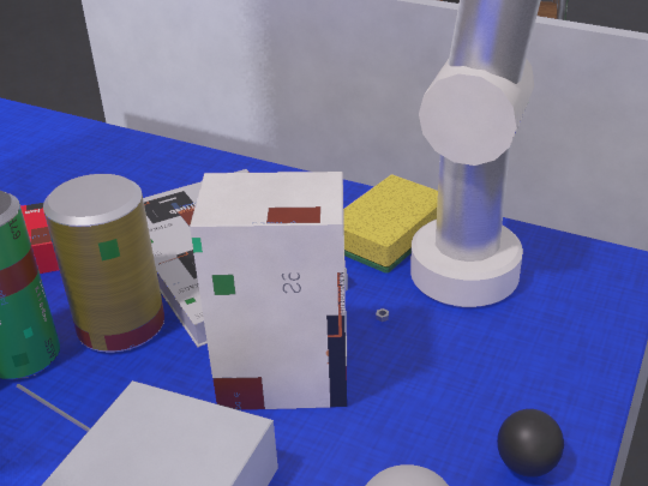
What distance separates the spot at (85, 409) from the box @ (273, 287)?
A) 0.175 metres B) 0.105 metres C) 0.063 metres D) 0.038 metres
Answer:
A
How far from the camera would you say the spot at (214, 193) is?
A) 0.526 metres B) 0.261 metres
Answer:
A
Find the depth of the spot at (193, 65).
A) 10.125 metres B) 1.126 metres C) 2.341 metres D) 4.869 metres
Answer:
B
From where this photo was taken, how far away is the box @ (273, 287)?
A) 2.107 metres B) 1.049 metres C) 0.522 metres
Answer:
C
Looking at this photo, what's the depth of the spot at (467, 269)?
A) 1.122 metres B) 0.652 metres
Answer:
B
How far back from the lens is the spot at (210, 291)?
A) 0.524 metres B) 0.268 metres C) 1.025 metres
Answer:
A
